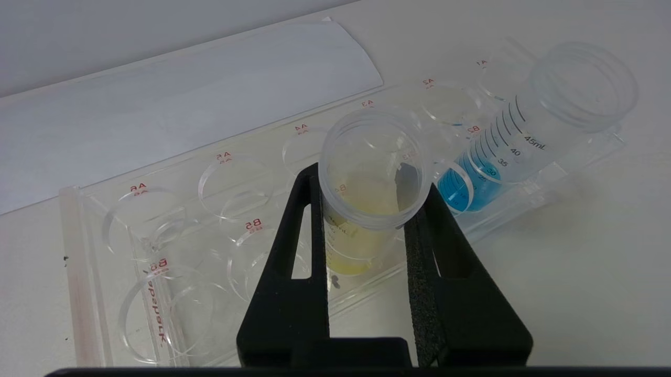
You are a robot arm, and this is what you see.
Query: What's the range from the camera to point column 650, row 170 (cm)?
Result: 24.0 centimetres.
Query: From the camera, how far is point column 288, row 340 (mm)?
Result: Point column 288, row 340 sits about 66 millimetres away.
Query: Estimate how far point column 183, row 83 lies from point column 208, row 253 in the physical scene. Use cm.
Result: Roughly 14.9 centimetres in a straight line.
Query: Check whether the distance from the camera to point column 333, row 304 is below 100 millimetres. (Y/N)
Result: N
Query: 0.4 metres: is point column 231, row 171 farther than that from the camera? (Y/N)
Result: N
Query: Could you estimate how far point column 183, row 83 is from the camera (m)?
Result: 0.269 metres.
